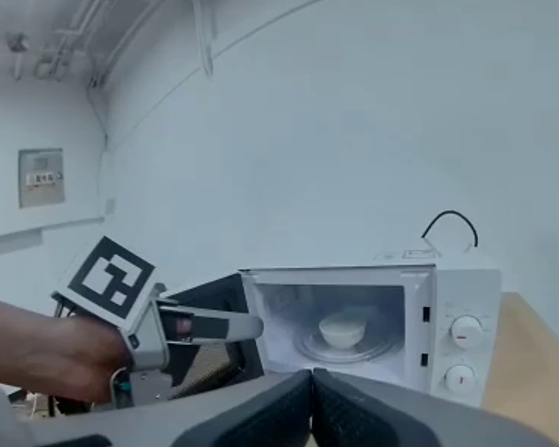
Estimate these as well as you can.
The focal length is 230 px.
Out of the pale bowl at (344, 327) and the surface at (196, 139), which one is the farther away?
surface at (196, 139)
What depth would a depth sensor at the camera report for the surface at (475, 197) (mm)? Digits only.
580
How much more remote from the camera is the surface at (171, 197) than the surface at (294, 352) (mm)? Digits only.
993
Determine whether the surface at (127, 193) is positioned farther from the camera than the surface at (201, 366). (yes/no)
Yes.
What depth would a depth sensor at the camera report for the surface at (243, 155) (mm)? Digits only.
1076
How far is the surface at (196, 139) located from the pale bowl at (344, 327) (mm)? Digits only.
1242
